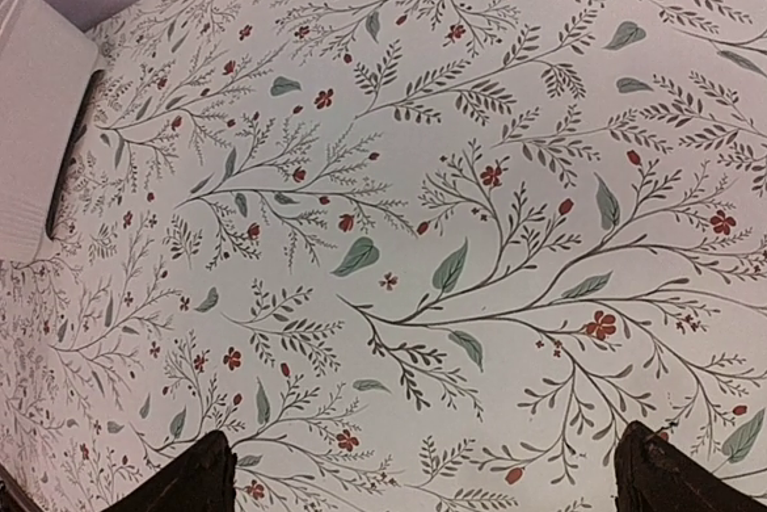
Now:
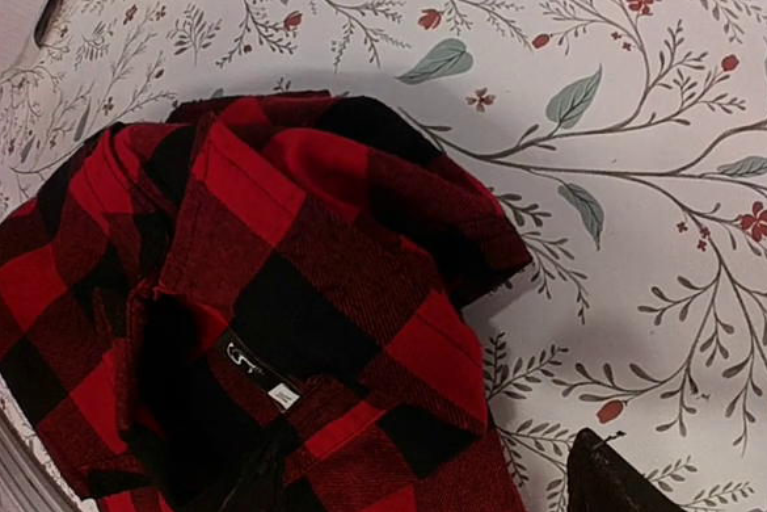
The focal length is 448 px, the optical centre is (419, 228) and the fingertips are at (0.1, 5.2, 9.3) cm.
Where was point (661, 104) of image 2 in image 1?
[513, 257]
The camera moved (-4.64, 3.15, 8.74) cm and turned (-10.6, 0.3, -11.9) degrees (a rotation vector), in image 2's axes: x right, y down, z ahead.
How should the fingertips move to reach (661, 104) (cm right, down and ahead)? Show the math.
In image 1: (513, 257)
Lens distortion: too large to triangulate
Estimated depth ≈ 15.7 cm
Right of the camera ≈ 9.7 cm
Down from the camera ≈ -5.0 cm
Offset = (right, down, depth) - fingertips = (9.7, -5.0, 15.7) - (0.1, 5.2, 9.3) = (9.6, -10.2, 6.4) cm
Would closing now pinch that exact spot? no
